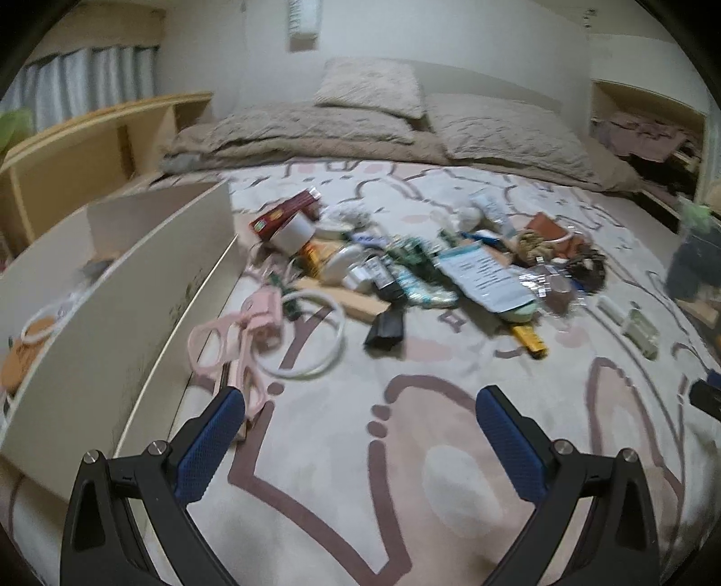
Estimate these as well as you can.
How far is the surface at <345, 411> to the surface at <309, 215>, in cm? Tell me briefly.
24.4 cm
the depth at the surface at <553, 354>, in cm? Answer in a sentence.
The camera is 20.4 cm from the surface at <553, 354>.
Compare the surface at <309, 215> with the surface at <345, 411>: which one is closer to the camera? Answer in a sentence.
That would be the surface at <345, 411>.
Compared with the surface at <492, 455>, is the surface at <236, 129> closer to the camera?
no
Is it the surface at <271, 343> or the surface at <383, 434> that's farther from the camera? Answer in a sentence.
The farther one is the surface at <271, 343>.
